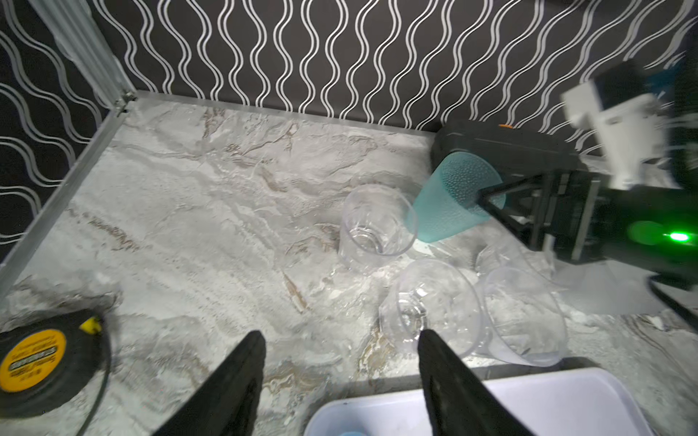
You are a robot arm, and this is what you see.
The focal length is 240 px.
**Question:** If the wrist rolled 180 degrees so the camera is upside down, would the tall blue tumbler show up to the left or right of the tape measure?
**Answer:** Left.

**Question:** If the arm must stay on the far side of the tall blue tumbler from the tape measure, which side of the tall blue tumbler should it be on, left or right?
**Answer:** Right.

